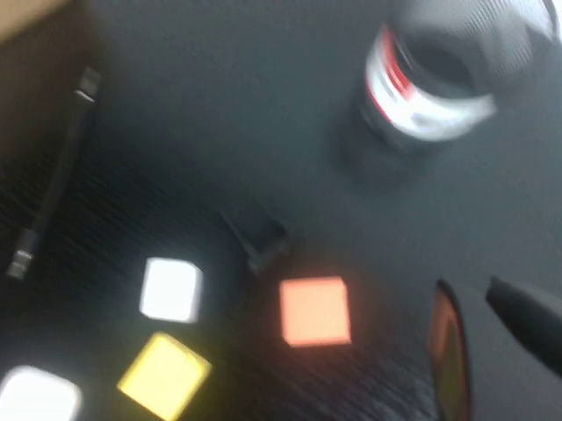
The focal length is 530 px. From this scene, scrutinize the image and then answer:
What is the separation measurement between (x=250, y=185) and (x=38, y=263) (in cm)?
15.9

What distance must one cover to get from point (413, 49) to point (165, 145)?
19.5 cm

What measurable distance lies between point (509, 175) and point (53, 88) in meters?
0.37

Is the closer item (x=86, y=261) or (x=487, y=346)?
(x=487, y=346)

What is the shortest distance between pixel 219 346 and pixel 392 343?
122 mm

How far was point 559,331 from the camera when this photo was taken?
0.292ft

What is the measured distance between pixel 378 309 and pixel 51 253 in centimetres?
23.3

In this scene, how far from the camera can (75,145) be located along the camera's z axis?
399mm

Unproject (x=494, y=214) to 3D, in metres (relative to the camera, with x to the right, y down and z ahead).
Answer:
(0.176, -0.002, 0.423)

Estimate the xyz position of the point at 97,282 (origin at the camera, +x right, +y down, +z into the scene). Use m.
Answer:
(-0.121, 0.045, 0.363)

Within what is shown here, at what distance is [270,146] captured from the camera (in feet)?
1.38

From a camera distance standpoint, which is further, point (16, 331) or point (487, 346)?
point (16, 331)

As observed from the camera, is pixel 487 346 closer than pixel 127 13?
Yes

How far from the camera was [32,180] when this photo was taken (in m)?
0.38

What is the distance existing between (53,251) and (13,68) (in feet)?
0.51

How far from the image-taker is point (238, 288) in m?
0.37

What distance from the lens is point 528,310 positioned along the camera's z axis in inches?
3.83

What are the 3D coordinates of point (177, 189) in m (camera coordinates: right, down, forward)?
(-0.072, -0.020, 0.395)

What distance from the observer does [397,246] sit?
0.40 m

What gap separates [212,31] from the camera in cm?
45.5

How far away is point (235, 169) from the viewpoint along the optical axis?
0.41 meters
